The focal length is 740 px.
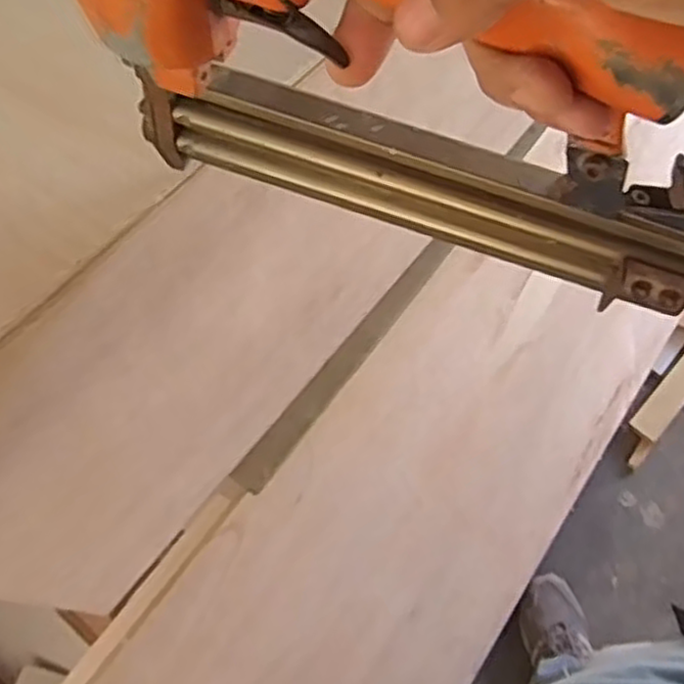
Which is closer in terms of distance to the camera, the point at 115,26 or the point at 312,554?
the point at 115,26

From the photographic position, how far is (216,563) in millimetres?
829

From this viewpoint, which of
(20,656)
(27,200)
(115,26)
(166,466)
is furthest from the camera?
(20,656)

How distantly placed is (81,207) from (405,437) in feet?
2.396

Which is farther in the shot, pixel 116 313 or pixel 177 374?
pixel 177 374

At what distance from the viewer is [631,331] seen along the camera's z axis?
142.2 cm

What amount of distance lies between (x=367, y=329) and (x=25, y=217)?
0.443 meters

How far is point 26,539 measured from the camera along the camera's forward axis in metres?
0.425

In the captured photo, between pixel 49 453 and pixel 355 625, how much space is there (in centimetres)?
72.6

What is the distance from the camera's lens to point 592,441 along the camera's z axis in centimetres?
135.6

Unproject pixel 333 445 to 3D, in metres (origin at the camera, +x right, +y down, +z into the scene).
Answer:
(-0.006, 0.115, 0.896)

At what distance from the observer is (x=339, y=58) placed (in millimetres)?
229

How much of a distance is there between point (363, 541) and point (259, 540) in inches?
6.83

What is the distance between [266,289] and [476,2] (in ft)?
1.054

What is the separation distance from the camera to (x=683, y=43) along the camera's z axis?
17.0 cm

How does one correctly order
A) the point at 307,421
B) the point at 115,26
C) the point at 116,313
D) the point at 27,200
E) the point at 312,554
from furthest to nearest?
1. the point at 312,554
2. the point at 307,421
3. the point at 116,313
4. the point at 27,200
5. the point at 115,26

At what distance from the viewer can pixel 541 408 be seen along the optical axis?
1.224m

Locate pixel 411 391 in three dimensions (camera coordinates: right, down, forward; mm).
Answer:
(93, 60, 972)

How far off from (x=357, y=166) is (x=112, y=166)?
0.114 metres

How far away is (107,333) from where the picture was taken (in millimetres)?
345

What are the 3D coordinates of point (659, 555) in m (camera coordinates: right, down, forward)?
(0.587, 0.386, 1.374)

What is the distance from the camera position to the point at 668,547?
4.527ft
